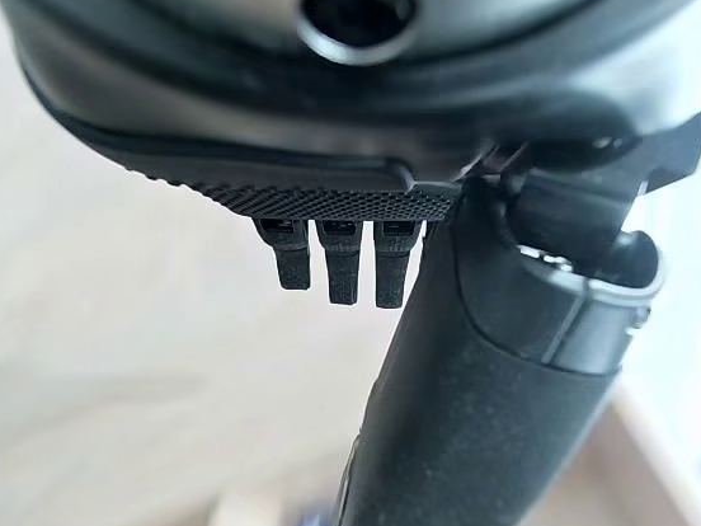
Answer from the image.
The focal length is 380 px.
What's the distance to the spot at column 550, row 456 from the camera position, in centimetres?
About 6.7 cm.

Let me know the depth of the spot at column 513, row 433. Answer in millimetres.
About 66 mm.

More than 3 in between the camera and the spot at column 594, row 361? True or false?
False.

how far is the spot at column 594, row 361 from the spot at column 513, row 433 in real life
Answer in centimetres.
About 1.9 cm.

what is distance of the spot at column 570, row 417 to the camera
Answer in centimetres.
About 6.3 cm.

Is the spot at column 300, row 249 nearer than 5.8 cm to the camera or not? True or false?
False.

